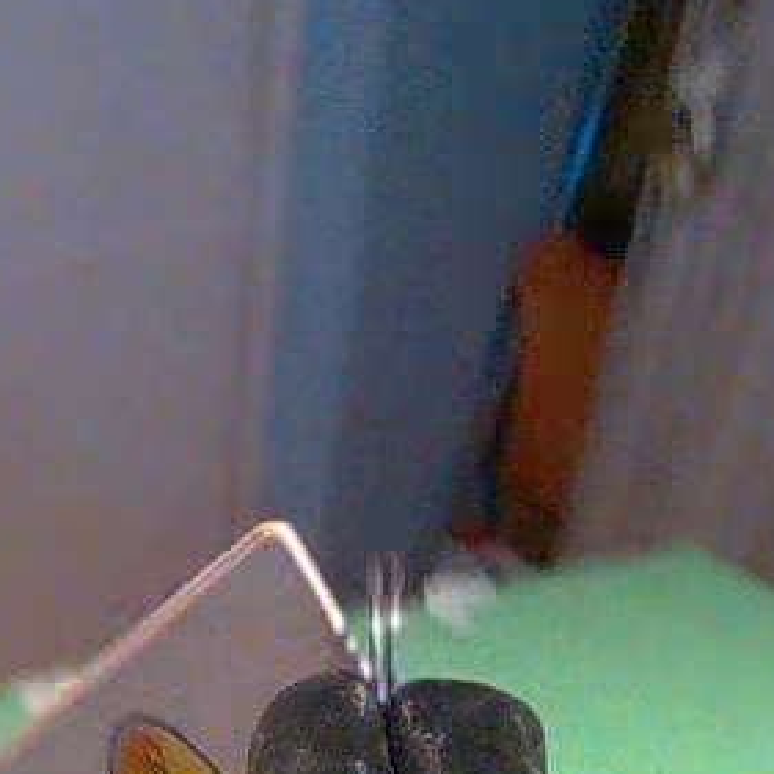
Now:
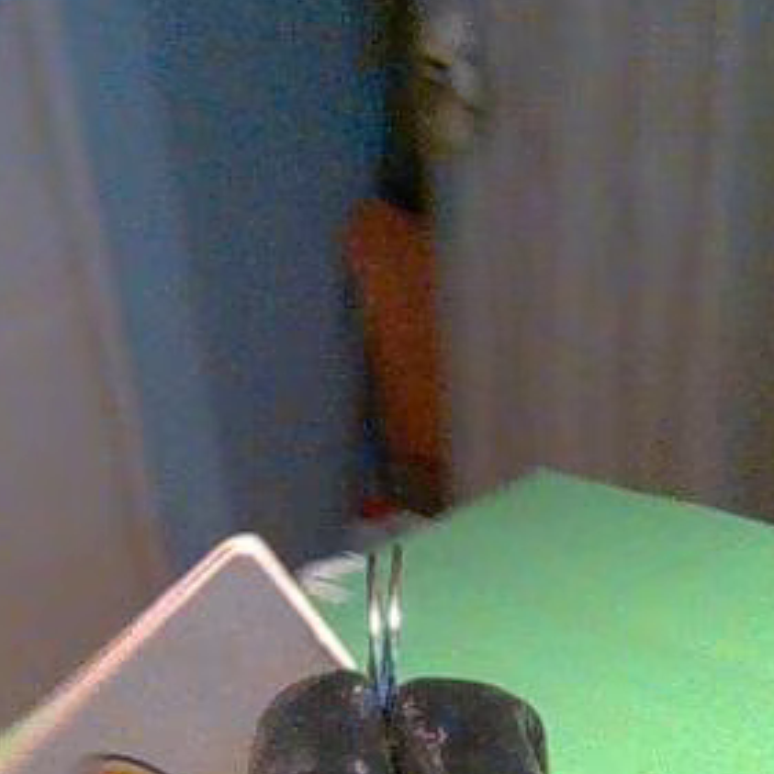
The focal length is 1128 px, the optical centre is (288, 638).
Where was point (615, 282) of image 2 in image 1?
out of view
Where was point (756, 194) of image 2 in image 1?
out of view
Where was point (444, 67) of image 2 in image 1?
[688, 115]
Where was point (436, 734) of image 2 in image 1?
on the gripper
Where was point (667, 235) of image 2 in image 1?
out of view
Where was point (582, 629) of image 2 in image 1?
[712, 725]
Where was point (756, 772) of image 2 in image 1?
out of view
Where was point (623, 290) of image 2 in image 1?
out of view
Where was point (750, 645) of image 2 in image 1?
out of view
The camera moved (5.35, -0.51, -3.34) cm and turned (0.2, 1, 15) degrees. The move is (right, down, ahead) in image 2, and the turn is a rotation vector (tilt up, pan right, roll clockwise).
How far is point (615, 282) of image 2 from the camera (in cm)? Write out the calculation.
Same point in image 1: out of view, so can't triangulate
Depth: about 91.8 cm
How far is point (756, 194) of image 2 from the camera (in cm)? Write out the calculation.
Same point in image 1: out of view, so can't triangulate
Depth: about 80.6 cm
